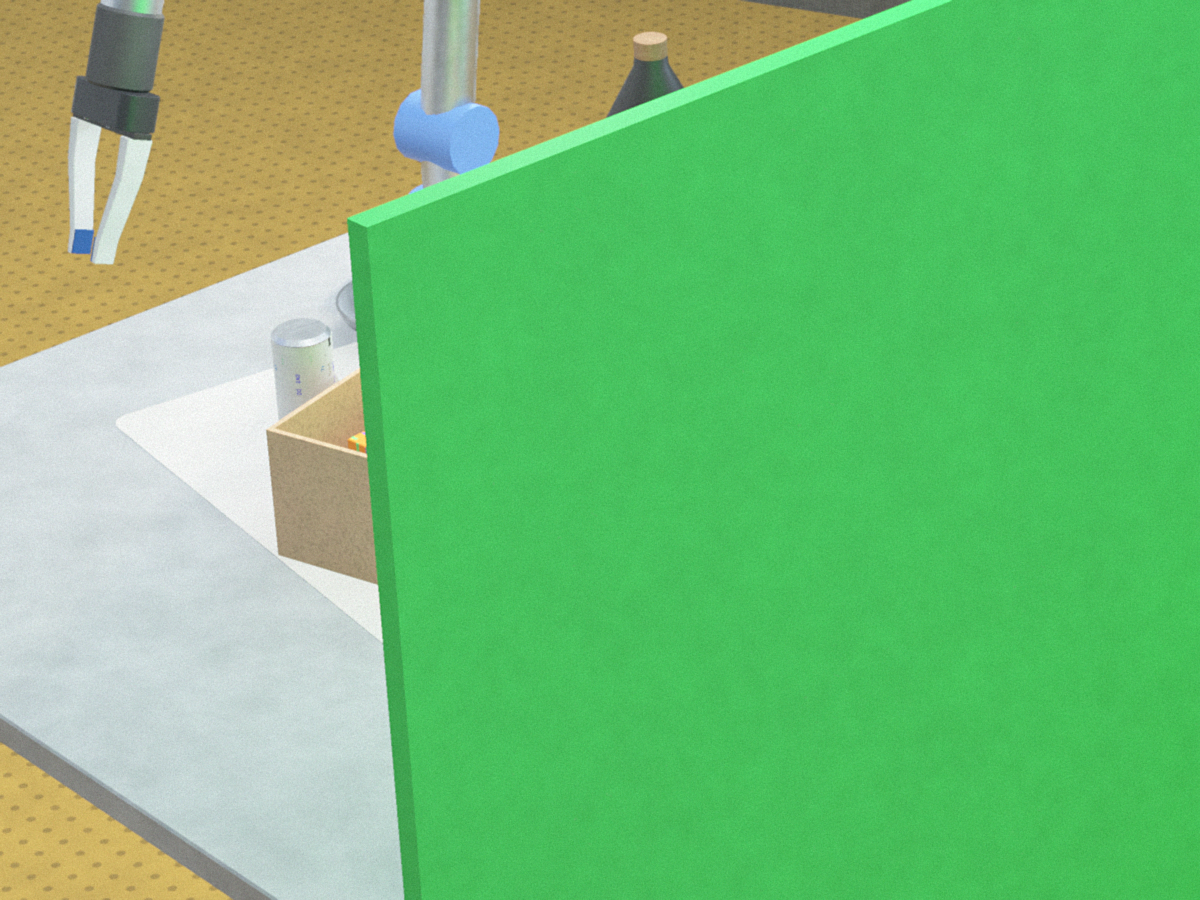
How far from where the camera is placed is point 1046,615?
2.835m

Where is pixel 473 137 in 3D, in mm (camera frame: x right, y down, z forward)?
(-125, -309, 3603)

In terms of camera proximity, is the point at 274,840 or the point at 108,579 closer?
the point at 274,840

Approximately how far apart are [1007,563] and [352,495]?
1.855 ft

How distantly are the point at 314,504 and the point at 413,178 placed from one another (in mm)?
2690

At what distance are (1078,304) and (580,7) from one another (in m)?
3.662

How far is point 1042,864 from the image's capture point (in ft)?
9.653

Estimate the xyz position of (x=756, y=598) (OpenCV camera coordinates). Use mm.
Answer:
(111, 105, 2592)

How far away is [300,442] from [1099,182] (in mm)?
719

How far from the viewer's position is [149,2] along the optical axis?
3.239 m

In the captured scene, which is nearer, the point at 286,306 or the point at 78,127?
the point at 78,127

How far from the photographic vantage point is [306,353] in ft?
10.338

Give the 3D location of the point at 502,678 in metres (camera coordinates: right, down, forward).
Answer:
(-0.065, 0.153, 2.441)

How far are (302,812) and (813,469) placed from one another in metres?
0.479

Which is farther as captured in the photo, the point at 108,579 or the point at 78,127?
the point at 78,127

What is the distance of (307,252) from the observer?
3.639m

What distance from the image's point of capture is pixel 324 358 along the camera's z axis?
3.163 metres

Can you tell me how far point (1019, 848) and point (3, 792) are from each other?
63.77 inches

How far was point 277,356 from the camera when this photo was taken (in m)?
3.162

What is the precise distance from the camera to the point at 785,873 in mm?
2718

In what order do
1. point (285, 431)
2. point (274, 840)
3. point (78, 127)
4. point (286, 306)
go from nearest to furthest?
point (274, 840) < point (285, 431) < point (78, 127) < point (286, 306)

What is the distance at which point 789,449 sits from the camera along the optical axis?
2.563 metres

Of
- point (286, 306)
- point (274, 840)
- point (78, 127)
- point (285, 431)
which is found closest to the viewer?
point (274, 840)
